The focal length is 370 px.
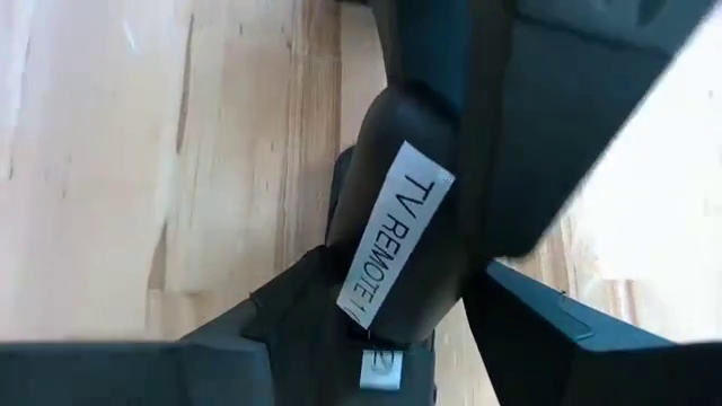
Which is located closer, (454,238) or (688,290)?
(454,238)

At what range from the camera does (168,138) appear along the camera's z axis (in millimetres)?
124

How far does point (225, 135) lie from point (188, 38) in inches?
1.50

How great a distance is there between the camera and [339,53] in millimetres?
144

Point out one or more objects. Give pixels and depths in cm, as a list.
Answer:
- remote (402,244): 7.8 cm

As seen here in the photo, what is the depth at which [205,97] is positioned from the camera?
0.129 metres

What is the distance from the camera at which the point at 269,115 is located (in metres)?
0.133

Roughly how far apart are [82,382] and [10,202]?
0.364 feet

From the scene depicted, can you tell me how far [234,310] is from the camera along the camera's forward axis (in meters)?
0.068

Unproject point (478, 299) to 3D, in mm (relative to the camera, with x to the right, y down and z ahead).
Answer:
(29, 24, 92)

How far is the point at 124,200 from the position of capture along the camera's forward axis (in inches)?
4.63

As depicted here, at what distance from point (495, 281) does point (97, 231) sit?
11.9 cm

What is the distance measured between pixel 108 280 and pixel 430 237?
0.102 metres

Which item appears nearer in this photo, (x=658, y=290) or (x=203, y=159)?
(x=203, y=159)

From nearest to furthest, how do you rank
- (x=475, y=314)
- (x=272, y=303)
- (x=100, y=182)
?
(x=272, y=303) < (x=475, y=314) < (x=100, y=182)

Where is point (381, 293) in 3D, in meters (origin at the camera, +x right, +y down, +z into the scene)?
(0.004, 0.021, 0.088)

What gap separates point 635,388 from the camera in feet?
0.154

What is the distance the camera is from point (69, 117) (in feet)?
0.384
